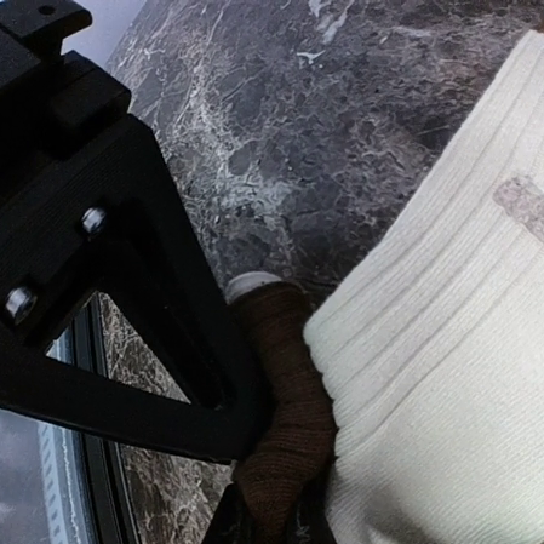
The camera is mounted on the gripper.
Operator: How would the gripper need to translate, in its own coordinates, for its tips to touch the cream sock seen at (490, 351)? Tell me briefly.
Robot: It's 1.7 inches right, 1.8 inches up and 0.1 inches back.
